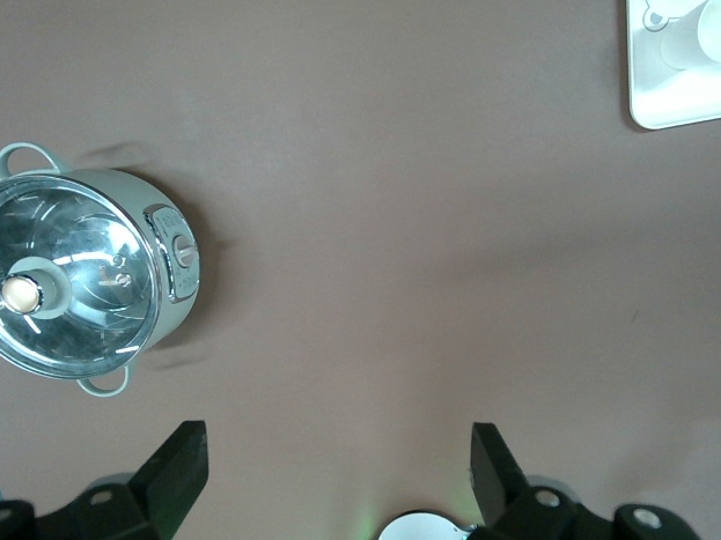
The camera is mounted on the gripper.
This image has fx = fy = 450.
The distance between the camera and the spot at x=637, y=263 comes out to 24 inches.
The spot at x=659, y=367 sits 25 inches from the camera.
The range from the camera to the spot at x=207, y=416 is 27 inches.
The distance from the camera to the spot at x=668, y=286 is 24 inches.
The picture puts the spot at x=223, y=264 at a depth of 25 inches.
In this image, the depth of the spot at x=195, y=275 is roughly 23 inches.
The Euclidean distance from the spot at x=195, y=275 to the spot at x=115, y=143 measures 8 inches.
